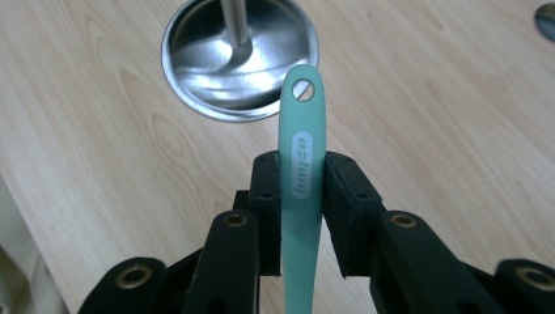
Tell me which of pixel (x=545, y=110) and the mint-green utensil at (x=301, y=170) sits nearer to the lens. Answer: the mint-green utensil at (x=301, y=170)
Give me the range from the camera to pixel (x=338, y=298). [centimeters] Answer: 22cm
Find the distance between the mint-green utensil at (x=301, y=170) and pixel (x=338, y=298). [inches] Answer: 7in
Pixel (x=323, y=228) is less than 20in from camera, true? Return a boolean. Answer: true
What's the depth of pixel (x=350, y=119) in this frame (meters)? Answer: 0.26m
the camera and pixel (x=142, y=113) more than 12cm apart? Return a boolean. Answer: true
